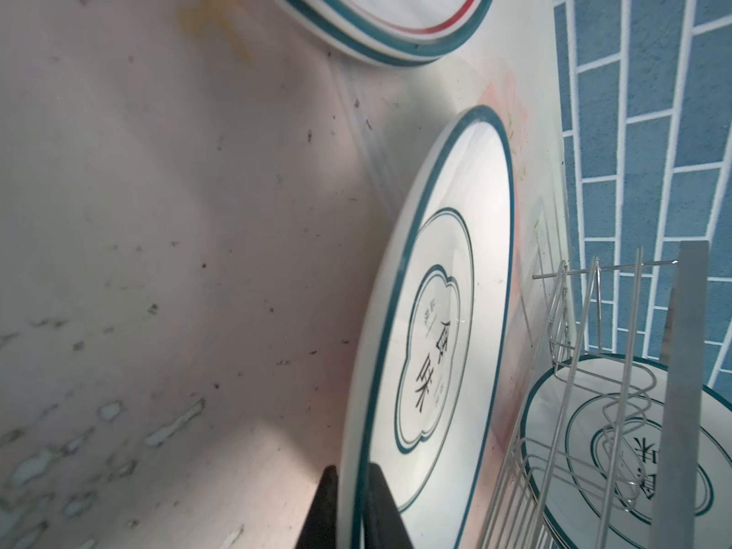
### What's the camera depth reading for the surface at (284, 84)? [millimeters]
101 mm.

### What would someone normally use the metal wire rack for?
Holding or drying dishes

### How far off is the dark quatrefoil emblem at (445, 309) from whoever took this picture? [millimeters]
161 mm.

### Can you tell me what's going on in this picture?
A dark gripper is at the rim of a white plate with a green edge, on a worn pale surface near a wire rack and a blue brick-patterned wall.

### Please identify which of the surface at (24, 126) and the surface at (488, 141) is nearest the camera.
The surface at (24, 126).

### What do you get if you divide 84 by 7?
Twelve

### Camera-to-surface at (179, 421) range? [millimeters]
80 mm.

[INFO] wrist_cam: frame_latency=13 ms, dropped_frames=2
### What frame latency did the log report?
The log reported a frame latency of 13 ms.

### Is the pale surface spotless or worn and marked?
It is worn and marked, with dark specks and chipped patches.

